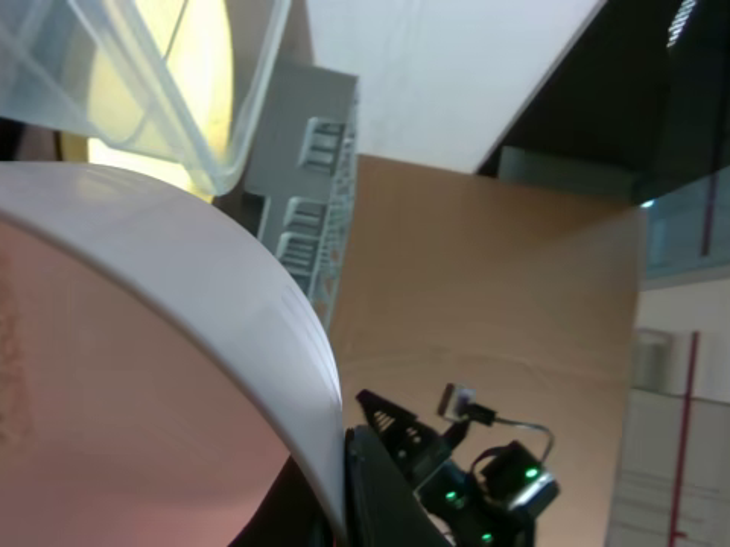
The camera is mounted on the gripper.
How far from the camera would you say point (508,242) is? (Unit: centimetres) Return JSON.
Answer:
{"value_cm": 114.7}
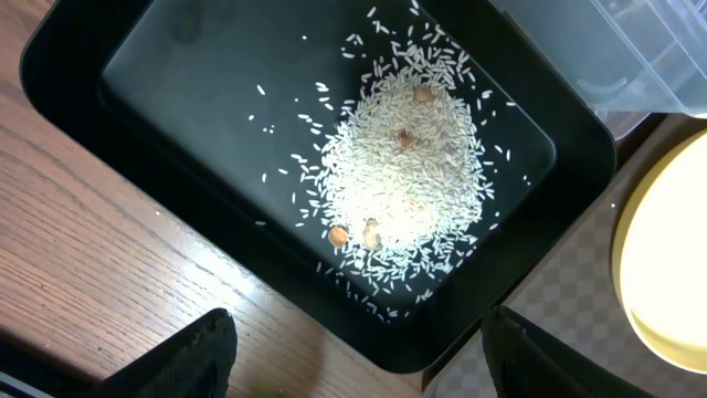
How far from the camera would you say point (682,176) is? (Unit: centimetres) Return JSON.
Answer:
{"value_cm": 23.6}
